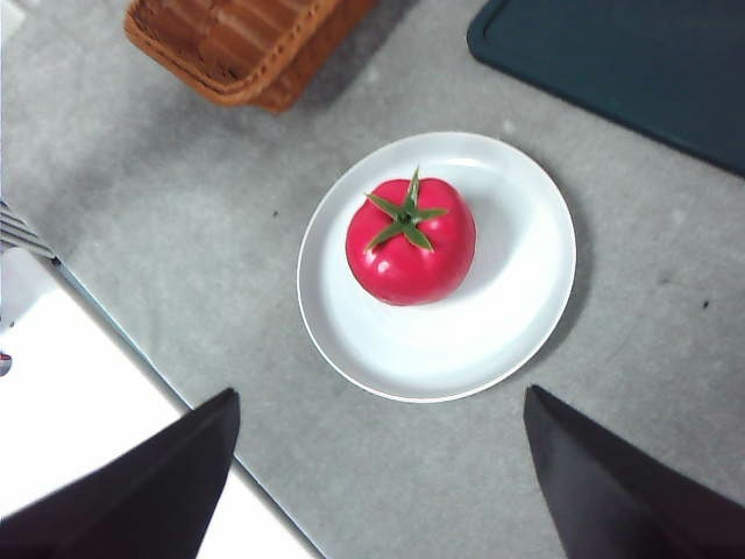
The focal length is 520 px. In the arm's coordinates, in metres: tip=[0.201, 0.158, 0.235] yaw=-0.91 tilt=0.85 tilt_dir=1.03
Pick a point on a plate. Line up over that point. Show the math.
Plate: pixel (444, 349)
Where the gripper would land: (515, 465)
Error right in the picture ≈ -0.037 m
Error up in the picture ≈ 0.068 m
Picture right, in the arm's axes = (cos(yaw), sin(yaw)) = (cos(-0.91), sin(-0.91)) = (0.614, -0.790)
Picture up, in the arm's axes = (-sin(yaw), cos(yaw)) = (0.790, 0.614)
Move = error right * picture right + error up * picture up = -0.037 * (0.614, -0.790) + 0.068 * (0.790, 0.614) = (0.031, 0.071) m
New position = tip + move = (0.201, 0.158) + (0.031, 0.071) = (0.232, 0.229) m
Distance to move = sqrt(0.031^2 + 0.071^2) = 0.077 m
Lined up already (within 0.02 m)? 0.077 >= 0.02, so no
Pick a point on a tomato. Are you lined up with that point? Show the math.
Tomato: pixel (412, 232)
Where the gripper would land: (515, 465)
Error right in the picture ≈ -0.036 m
Error up in the picture ≈ 0.119 m
Picture right, in the arm's axes = (cos(yaw), sin(yaw)) = (cos(-0.91), sin(-0.91)) = (0.614, -0.790)
Picture up, in the arm's axes = (-sin(yaw), cos(yaw)) = (0.790, 0.614)
Move = error right * picture right + error up * picture up = -0.036 * (0.614, -0.790) + 0.119 * (0.790, 0.614) = (0.072, 0.102) m
New position = tip + move = (0.201, 0.158) + (0.072, 0.102) = (0.273, 0.260) m
Distance to move = sqrt(0.072^2 + 0.102^2) = 0.125 m
Lined up (within 0.02 m)? 0.125 >= 0.02, so no
